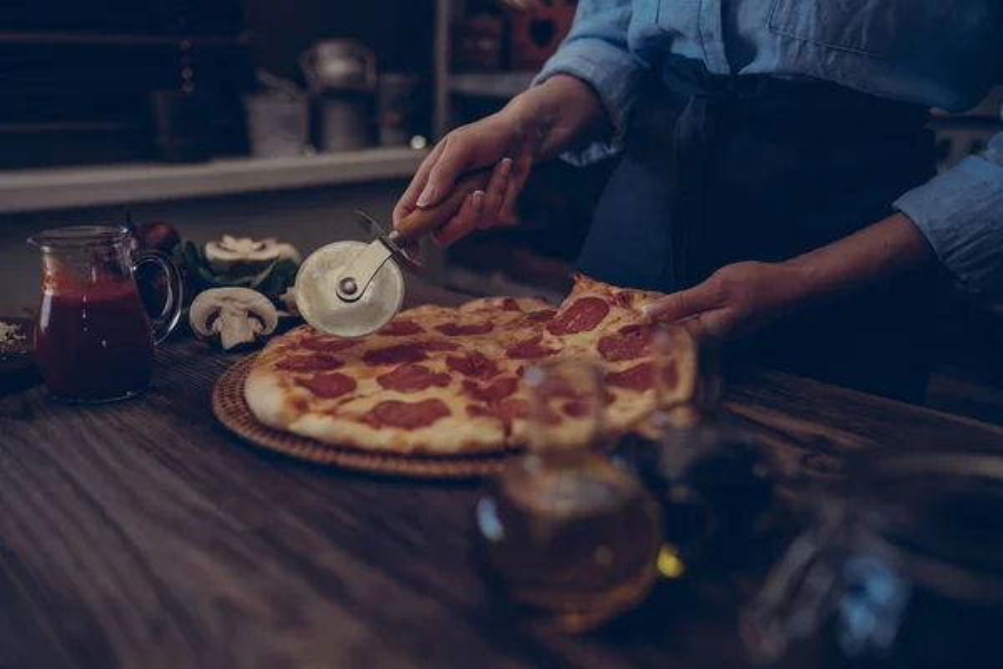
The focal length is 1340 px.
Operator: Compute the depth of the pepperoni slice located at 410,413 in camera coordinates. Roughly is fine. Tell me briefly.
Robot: 32 inches from the camera.
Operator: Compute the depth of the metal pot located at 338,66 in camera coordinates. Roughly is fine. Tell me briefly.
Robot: 75 inches from the camera.
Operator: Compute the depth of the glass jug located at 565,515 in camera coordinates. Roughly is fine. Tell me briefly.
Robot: 25 inches from the camera.
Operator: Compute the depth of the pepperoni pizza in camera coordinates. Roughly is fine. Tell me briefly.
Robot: 36 inches from the camera.
